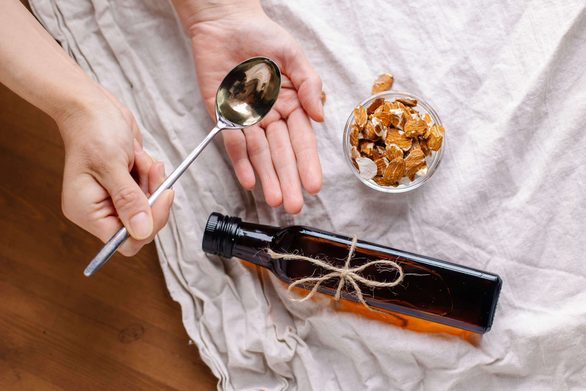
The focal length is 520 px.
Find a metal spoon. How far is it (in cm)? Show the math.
Position in the image: (231, 113)
Opposite edges: (87, 275), (275, 64)
Apparent span = √((275 - 87)² + (275 - 64)²) = 283 px
True span ≈ 22.4 cm
Depth = focal length × true span / apparent span = 520 × 22.4 / 283 = 41.2 cm
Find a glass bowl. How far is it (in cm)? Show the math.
Position in the image: (429, 159)
Opposite edges: (384, 91), (408, 190)
Apparent span = √((408 - 384)² + (190 - 91)²) = 102 px
True span ≈ 8.6 cm
Depth = focal length × true span / apparent span = 520 × 8.6 / 102 = 43.8 cm
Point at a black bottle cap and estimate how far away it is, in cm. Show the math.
Position in the image: (220, 234)
Opposite edges: (214, 254), (225, 216)
Apparent span = √((225 - 214)² + (254 - 216)²) = 40 px
True span ≈ 3.2 cm
Depth = focal length × true span / apparent span = 520 × 3.2 / 40 = 41.6 cm
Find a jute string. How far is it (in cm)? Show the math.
Position in the image: (340, 274)
Opposite edges: (267, 252), (402, 280)
Apparent span = √((402 - 267)² + (280 - 252)²) = 138 px
True span ≈ 10.3 cm
Depth = focal length × true span / apparent span = 520 × 10.3 / 138 = 38.8 cm
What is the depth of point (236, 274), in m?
0.455
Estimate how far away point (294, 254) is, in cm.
40.3
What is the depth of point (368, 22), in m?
0.462
